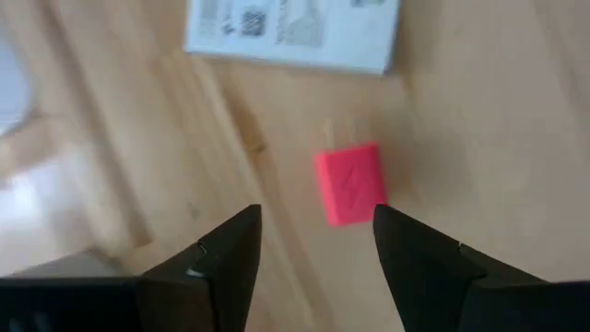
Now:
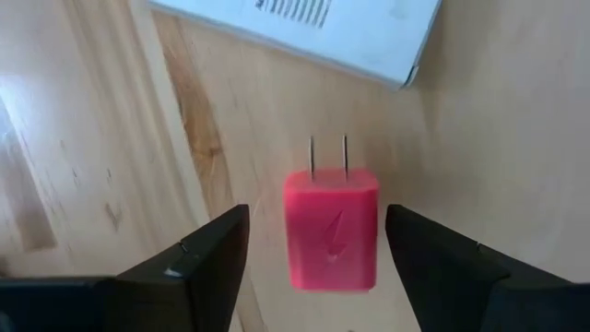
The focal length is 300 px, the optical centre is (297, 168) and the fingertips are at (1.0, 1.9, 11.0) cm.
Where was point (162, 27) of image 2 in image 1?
[215, 70]
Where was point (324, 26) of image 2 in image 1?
[321, 44]
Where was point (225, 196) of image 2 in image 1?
[272, 180]
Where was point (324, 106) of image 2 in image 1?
[333, 100]
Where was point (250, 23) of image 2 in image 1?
[271, 53]
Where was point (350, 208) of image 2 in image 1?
[361, 160]
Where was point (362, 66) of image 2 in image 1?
[352, 65]
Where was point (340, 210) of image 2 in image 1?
[353, 164]
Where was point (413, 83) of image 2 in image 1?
[391, 69]
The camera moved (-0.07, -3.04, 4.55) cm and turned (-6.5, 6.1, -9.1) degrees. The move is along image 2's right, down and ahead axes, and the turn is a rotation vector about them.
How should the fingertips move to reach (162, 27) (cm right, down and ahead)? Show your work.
Same point in image 1: (215, 70)
Lens distortion: small
With the camera's turn undone = (215, 70) rotated by (6.5, -6.1, 9.1) degrees = (196, 11)
Parallax in x = 196 − 162 = 34 px
Pixels from centre = 196 − 297 = -101 px
Depth = (focal length × move right − pixels from centre × move ahead) / parallax = (300 × (-0.07) − (-101) × 4.55) / 34 = (-21 − (-459.55)) / 34 = 438.55 / 34 = 12.9 cm
Right of the camera ≈ -5.9 cm
Down from the camera ≈ -6.2 cm
Offset = (right, down, depth) − fingertips = (-5.9, -6.2, 12.9) − (1.0, 1.9, 11.0) = (-6.9, -8.1, 1.9) cm
Is that point where the fingertips would close? no
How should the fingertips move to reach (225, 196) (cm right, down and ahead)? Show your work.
Same point in image 1: (272, 180)
Lens distortion: small
With the camera's turn undone = (272, 180) rotated by (6.5, -6.1, 9.1) degrees = (241, 139)
Parallax in y = 139 − 196 = -57 px
Pixels from centre = 139 − 168 = -29 px
Depth = (focal length × move down − pixels from centre × move ahead) / parallax = (300 × (-3.04) − (-29) × 4.55) / (-57) = (-912 − (-131.95)) / (-57) = -780.05 / (-57) = 13.7 cm
Right of the camera = (x − centre x) × depth / focal length = (225 − 297) × 13.7 / 300 = -3.3 cm
Down from the camera = (y − centre y) × depth / focal length = (196 − 168) × 13.7 / 300 = 1.3 cm
Offset = (right, down, depth) − fingertips = (-3.3, 1.3, 13.7) − (1.0, 1.9, 11.0) = (-4.3, -0.6, 2.7) cm
Is that point where the fingertips would close? no
